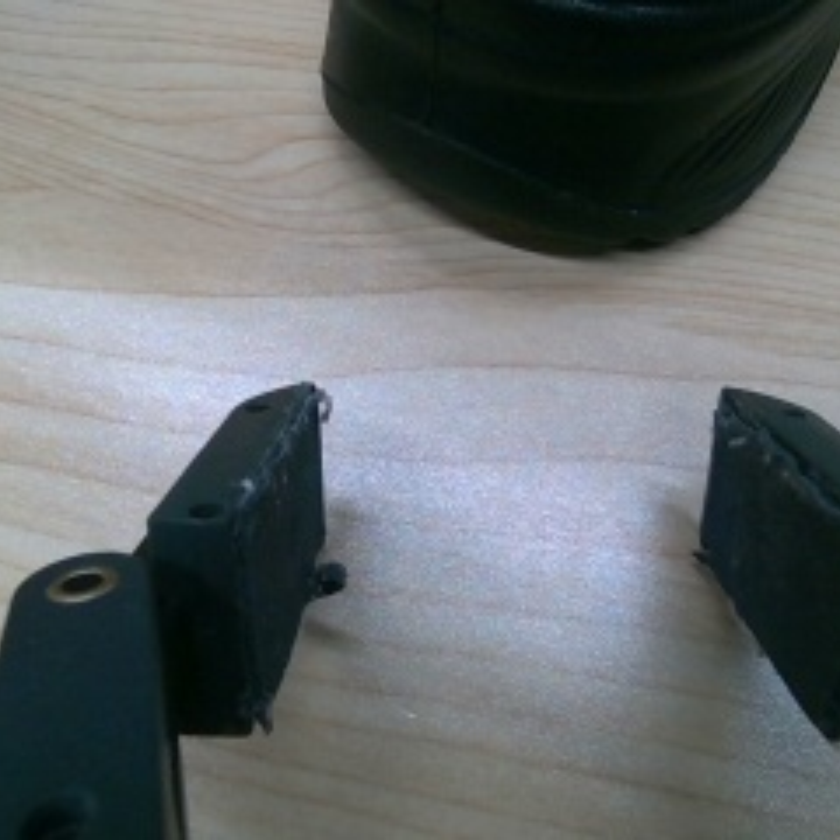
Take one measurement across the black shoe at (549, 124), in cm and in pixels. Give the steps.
Physical span: about 8.3 cm
Edge pixels: (341, 124), (799, 124)
Span in pixels = 799 - 341 = 458 px
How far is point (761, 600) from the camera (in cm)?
8.0
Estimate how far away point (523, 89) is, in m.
0.111
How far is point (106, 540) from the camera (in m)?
0.108
